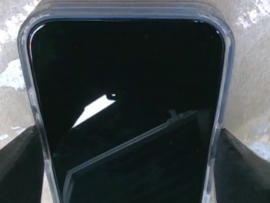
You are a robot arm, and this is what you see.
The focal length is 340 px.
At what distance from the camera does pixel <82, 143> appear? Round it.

Pixel <82, 143> sits about 0.14 m away.

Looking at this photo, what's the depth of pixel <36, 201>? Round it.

Roughly 0.12 m.

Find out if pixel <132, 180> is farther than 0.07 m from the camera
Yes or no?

Yes.

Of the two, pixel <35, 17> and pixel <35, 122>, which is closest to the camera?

Closer: pixel <35, 17>

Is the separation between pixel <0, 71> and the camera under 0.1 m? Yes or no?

No.

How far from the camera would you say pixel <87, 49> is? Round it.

Around 0.12 m.

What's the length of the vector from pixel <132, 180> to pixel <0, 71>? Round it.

approx 0.08 m

